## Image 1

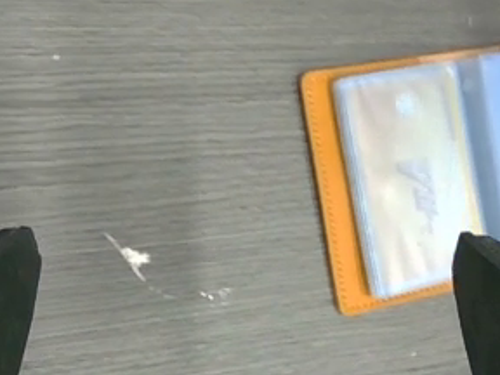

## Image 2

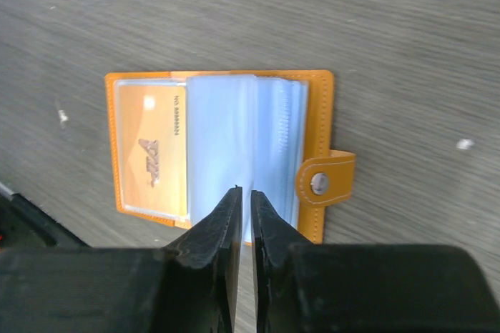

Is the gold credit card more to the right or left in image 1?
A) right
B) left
A) right
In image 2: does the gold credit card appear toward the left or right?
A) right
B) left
B) left
